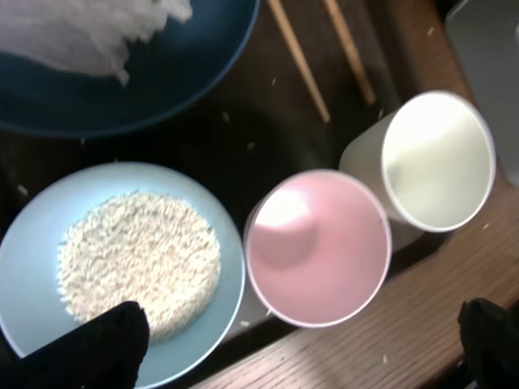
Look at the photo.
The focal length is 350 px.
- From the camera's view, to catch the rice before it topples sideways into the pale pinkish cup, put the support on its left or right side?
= right
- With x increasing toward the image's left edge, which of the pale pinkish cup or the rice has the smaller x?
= the pale pinkish cup
